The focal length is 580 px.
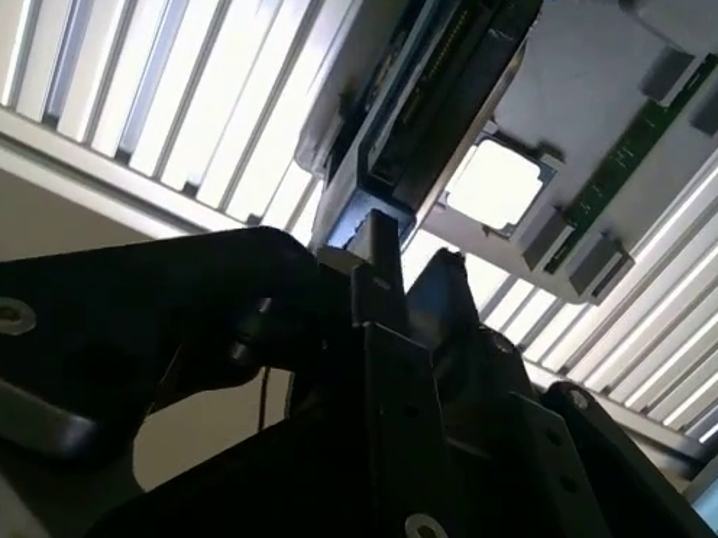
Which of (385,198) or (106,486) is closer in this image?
(106,486)

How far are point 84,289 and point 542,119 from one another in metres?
0.269

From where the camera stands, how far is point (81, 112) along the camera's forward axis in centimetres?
32.0

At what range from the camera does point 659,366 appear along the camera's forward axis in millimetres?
393

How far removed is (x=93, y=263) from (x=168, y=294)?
0.012 m

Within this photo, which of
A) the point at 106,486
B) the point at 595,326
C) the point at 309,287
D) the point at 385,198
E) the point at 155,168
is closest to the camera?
the point at 106,486

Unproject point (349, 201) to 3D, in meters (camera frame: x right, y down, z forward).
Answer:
(-0.003, -0.020, 0.170)

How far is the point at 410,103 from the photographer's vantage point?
0.158 metres

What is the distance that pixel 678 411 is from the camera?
0.414m

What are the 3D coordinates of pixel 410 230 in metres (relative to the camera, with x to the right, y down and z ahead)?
(0.016, -0.011, 0.172)

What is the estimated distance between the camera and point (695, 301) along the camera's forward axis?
0.365 meters

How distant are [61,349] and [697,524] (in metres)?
0.099

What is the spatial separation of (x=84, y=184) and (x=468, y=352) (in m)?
0.296

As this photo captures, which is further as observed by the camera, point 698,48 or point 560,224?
point 560,224

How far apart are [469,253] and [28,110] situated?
0.861 feet

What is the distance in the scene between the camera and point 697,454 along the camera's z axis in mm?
434

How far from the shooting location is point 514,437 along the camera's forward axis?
93mm

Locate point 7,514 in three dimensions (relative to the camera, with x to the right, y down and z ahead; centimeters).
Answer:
(-3.9, 2.7, 6.3)

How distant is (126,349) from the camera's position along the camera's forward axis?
0.077 metres

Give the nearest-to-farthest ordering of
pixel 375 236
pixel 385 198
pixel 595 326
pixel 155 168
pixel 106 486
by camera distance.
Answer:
pixel 106 486 → pixel 375 236 → pixel 385 198 → pixel 155 168 → pixel 595 326

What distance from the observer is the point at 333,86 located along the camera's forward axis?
29.9cm

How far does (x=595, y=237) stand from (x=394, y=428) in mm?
287
